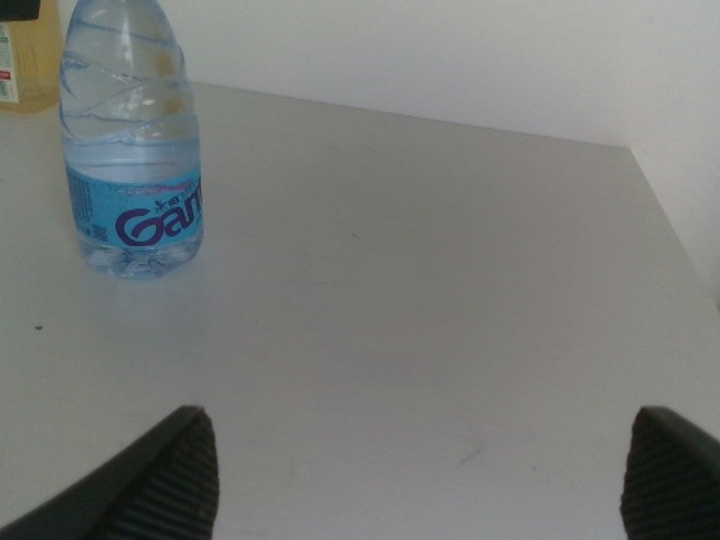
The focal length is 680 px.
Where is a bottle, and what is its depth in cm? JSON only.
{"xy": [131, 134], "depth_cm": 32.0}
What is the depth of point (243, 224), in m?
0.440
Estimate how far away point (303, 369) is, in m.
0.328
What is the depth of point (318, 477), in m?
0.275
